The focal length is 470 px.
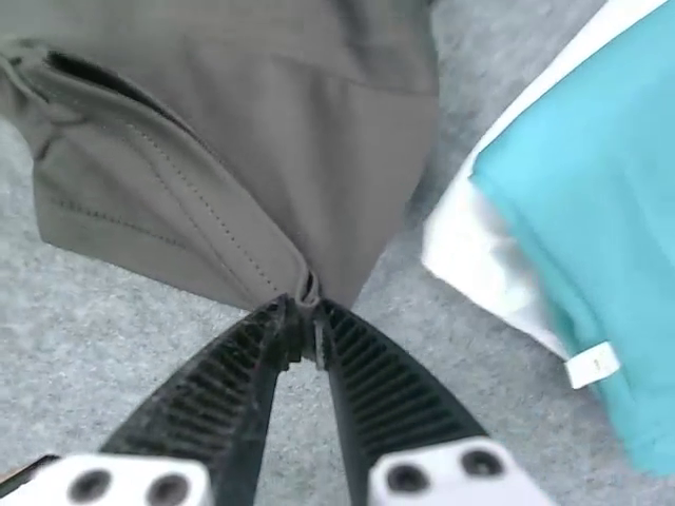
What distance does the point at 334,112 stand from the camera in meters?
0.17

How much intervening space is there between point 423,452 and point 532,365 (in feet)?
0.52

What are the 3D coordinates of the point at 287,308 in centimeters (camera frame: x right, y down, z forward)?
(-1.6, 1.5, 13.2)

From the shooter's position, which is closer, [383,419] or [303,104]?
[383,419]

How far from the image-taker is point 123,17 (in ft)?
0.54

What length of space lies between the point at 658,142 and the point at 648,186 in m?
0.01

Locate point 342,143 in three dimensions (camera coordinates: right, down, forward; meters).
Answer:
(-0.001, -0.040, 0.175)

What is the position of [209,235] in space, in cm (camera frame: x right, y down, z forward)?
(-4.9, -0.7, 17.2)

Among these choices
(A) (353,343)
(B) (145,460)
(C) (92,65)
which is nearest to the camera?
(B) (145,460)

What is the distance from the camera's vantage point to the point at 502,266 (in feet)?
0.57

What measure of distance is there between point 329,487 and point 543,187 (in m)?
0.17

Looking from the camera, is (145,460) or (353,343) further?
(353,343)

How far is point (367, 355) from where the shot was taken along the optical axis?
111 mm

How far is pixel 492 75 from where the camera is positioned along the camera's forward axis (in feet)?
0.61

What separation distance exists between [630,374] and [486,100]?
0.12m

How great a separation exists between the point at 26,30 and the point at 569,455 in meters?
0.29

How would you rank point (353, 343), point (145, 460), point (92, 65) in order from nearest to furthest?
point (145, 460)
point (353, 343)
point (92, 65)

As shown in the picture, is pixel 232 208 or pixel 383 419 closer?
pixel 383 419

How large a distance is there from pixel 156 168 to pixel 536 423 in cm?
20.2

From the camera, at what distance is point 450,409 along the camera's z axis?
9.2cm

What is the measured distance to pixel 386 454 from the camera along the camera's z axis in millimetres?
81

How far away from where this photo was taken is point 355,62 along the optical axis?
0.557 ft

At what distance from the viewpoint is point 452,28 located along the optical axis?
18.0 centimetres
